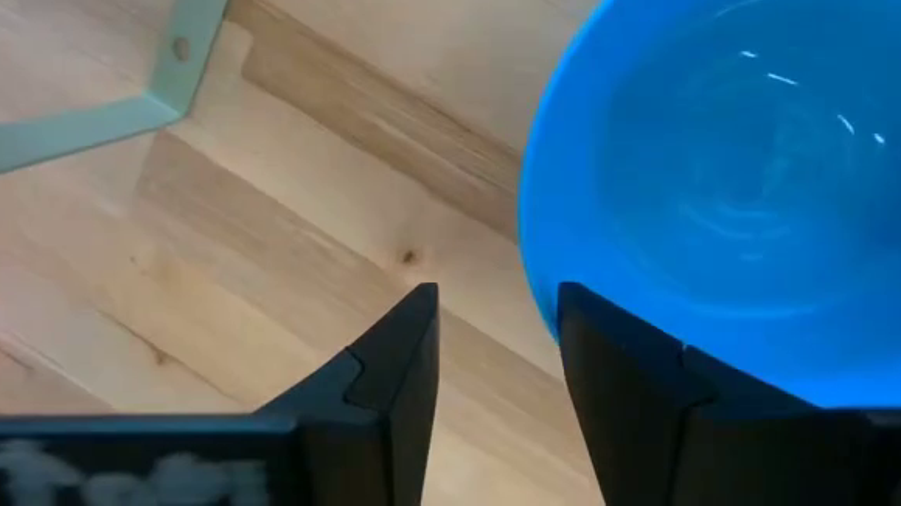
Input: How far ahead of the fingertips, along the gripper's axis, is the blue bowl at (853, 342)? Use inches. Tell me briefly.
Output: Around 0.7 inches to go.
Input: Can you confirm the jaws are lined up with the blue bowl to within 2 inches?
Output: nope
